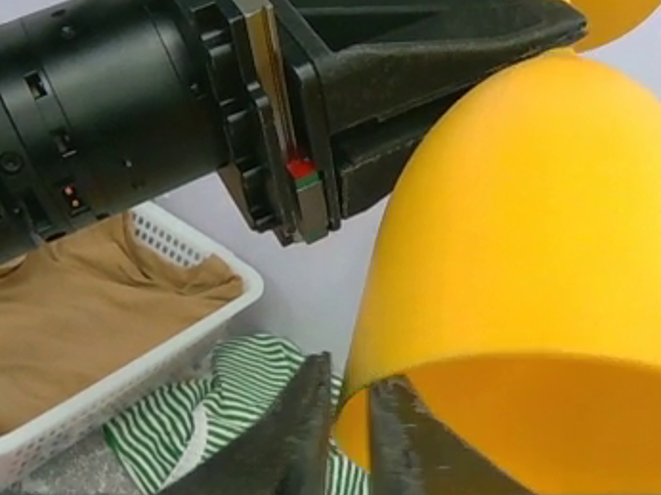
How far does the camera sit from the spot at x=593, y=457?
0.166 metres.
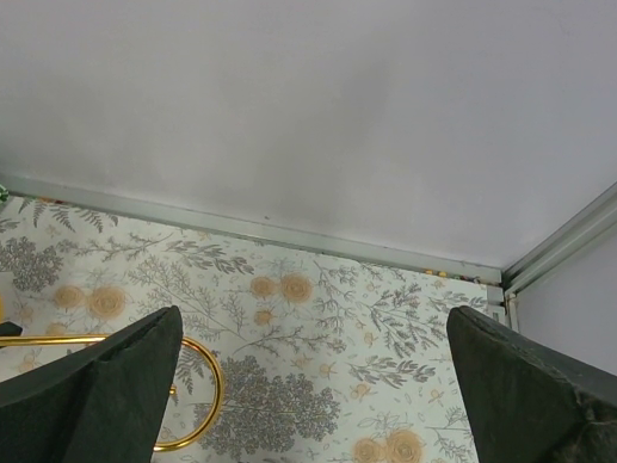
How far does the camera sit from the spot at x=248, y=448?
0.465 metres.
